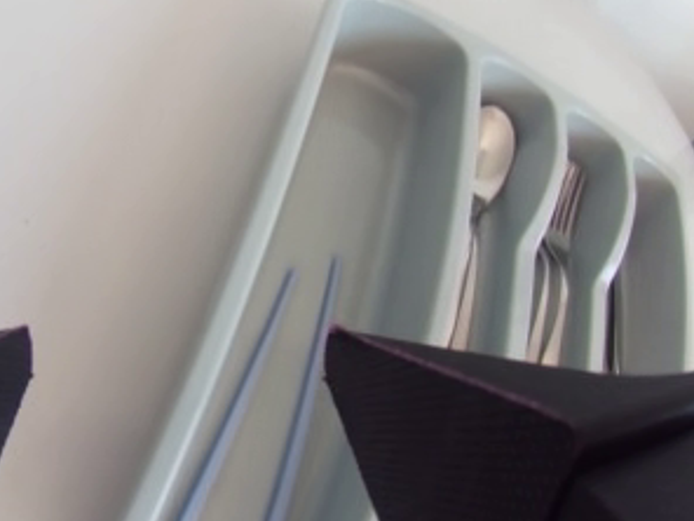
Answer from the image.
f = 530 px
how far is the spot at pixel (432, 489) from the spoon near (491, 160) in real life
Report lengths in centimeters. Answer: 25.2 centimetres
How much further from the lens than the spoon near (491, 160) is the spot at pixel (613, 45)? Report lengths in centimeters. Answer: 19.5 centimetres
the spot at pixel (432, 489) vs the spot at pixel (179, 247), which is further away Answer: The spot at pixel (179, 247)
So how far away from us is the spot at pixel (209, 501) in this picture? Report lengths in centimeters. Answer: 20.3 centimetres
If I'm looking through this camera, how far away is the spot at pixel (584, 360)? Report lengths in centimeters. Answer: 28.2 centimetres
What distance is the spot at pixel (214, 479) from the camera at? Report lengths in centimeters. Answer: 20.7 centimetres
Guess how far the spot at pixel (437, 362) is from the lens. Report lengths in centimeters. Answer: 8.0 centimetres
